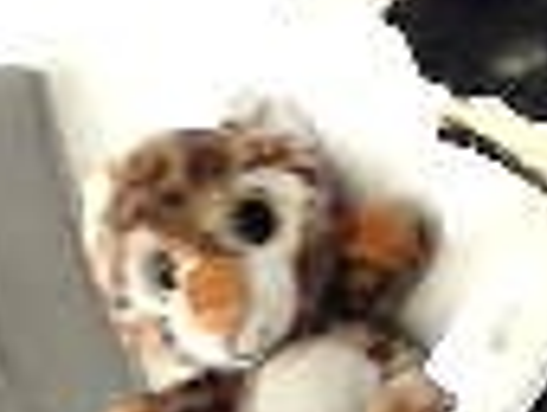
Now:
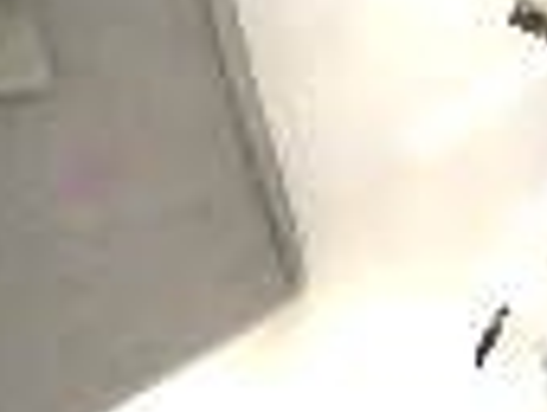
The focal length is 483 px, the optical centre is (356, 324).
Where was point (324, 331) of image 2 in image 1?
out of view
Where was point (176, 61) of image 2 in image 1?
[95, 384]
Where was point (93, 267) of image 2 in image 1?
out of view
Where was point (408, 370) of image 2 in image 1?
out of view
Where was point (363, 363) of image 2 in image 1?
out of view
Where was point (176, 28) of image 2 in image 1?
[93, 364]
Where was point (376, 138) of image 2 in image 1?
out of view
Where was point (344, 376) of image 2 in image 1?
out of view
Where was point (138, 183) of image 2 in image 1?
out of view
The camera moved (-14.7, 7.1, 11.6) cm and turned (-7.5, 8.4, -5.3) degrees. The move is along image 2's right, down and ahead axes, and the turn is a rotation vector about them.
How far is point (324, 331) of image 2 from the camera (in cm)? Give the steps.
Match in image 1: out of view, so can't triangulate
Depth by eye ≈ 19.6 cm
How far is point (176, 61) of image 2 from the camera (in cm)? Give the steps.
Match in image 1: (95, 384)
Lens distortion: too large to triangulate
Depth by eye ≈ 14.1 cm
